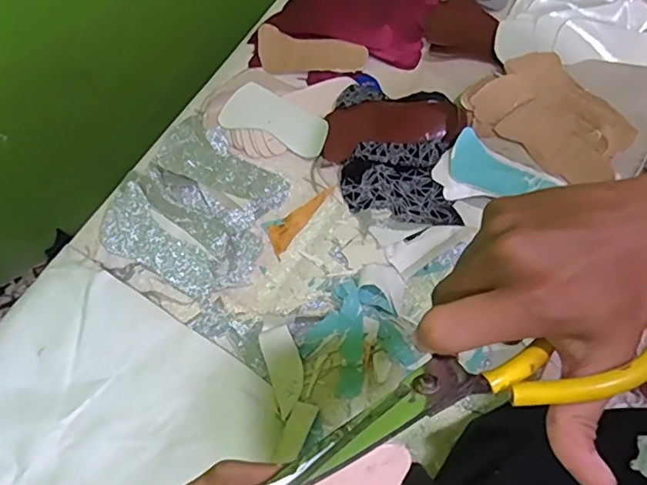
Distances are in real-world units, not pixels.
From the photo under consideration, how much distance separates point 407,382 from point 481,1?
2.561ft

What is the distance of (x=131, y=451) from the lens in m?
0.649

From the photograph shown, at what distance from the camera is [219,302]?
708 millimetres

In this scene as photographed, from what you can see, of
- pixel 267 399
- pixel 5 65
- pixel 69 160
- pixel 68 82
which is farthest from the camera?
pixel 69 160

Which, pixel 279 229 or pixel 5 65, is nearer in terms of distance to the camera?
pixel 279 229

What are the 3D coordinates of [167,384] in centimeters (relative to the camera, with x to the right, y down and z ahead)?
(-18.9, 17.2, 67.0)

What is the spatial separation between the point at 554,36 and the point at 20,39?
3.093ft

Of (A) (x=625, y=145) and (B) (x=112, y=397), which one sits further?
(A) (x=625, y=145)

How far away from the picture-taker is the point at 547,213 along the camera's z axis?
26.2 cm

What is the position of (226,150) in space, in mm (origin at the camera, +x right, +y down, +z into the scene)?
(-138, -131, 783)

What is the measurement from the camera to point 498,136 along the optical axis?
790 mm

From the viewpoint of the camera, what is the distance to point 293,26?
0.843 m

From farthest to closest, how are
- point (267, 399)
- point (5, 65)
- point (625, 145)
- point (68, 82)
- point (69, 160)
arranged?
point (69, 160), point (68, 82), point (5, 65), point (625, 145), point (267, 399)

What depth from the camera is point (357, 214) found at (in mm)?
750

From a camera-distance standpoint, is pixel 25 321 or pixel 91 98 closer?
pixel 25 321

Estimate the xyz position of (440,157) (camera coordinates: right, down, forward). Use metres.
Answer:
(0.161, -0.117, 0.762)

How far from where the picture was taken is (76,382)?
679 mm

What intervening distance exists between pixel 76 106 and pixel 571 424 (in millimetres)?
1235

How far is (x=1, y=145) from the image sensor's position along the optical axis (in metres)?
1.160

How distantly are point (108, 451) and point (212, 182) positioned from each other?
0.362 m

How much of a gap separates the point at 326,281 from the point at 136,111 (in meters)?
0.822

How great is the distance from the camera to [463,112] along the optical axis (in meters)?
0.758

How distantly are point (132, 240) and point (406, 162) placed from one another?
38.1cm
